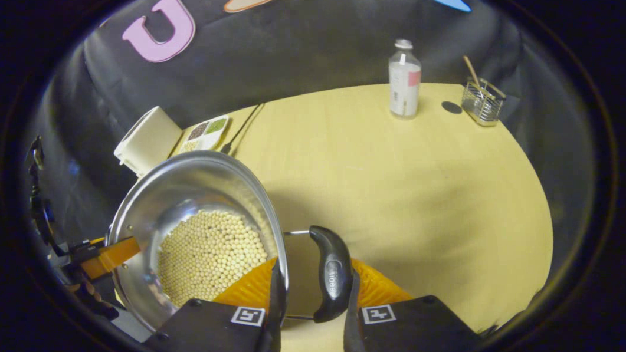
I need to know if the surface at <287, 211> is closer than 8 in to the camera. nope
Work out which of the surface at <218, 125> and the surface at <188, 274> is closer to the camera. The surface at <188, 274> is nearer the lens.
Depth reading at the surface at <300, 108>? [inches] Its depth is about 18.2 in.
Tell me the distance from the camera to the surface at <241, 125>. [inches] Depth: 19.0 in.
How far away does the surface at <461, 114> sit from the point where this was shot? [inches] Close to 13.0 in.
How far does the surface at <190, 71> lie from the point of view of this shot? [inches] Depth: 14.5 in.
